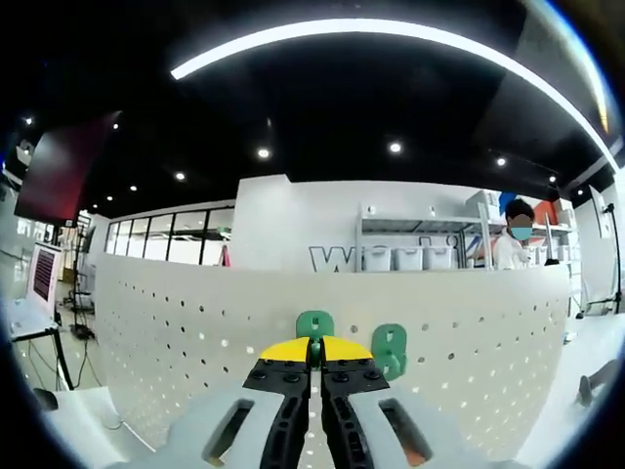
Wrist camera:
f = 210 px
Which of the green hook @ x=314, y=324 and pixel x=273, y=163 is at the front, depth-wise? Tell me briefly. For the green hook @ x=314, y=324 versus pixel x=273, y=163, closer to the camera is the green hook @ x=314, y=324.
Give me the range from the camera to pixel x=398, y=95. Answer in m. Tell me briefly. Pixel x=398, y=95 sits 1.604 meters from the camera.
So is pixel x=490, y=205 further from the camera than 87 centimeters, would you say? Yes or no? yes
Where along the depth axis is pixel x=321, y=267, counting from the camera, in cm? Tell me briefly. Pixel x=321, y=267 sits 258.0 centimeters from the camera.
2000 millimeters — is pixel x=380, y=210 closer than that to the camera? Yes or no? no
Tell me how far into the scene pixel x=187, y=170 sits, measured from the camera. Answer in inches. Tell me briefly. In camera coordinates, pixel x=187, y=170 has a depth of 111.5 inches.
